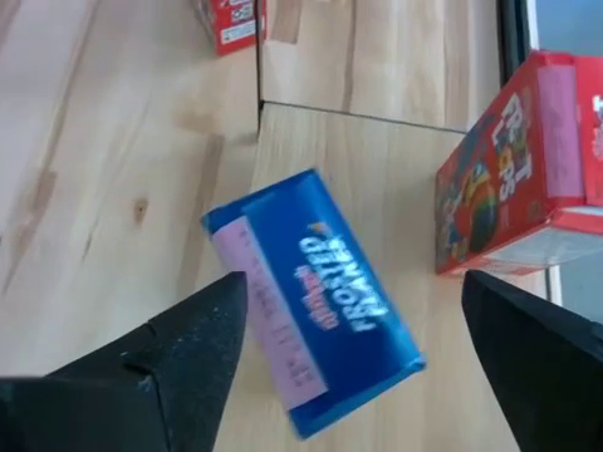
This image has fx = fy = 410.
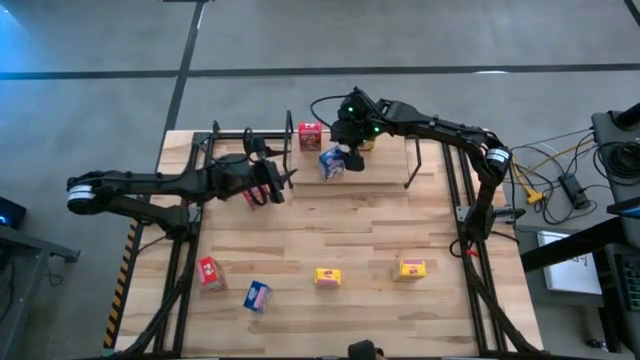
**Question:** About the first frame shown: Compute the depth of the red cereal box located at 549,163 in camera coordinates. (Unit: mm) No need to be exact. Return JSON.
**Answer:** {"result_mm": 140}

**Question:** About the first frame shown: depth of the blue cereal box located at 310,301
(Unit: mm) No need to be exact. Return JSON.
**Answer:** {"result_mm": 113}

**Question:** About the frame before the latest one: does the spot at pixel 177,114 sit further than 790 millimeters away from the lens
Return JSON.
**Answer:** {"result": false}

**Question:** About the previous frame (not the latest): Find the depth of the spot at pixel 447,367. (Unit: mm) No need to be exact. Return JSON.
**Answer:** {"result_mm": 233}

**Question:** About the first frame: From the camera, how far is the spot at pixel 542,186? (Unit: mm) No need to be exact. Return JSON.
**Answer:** {"result_mm": 141}

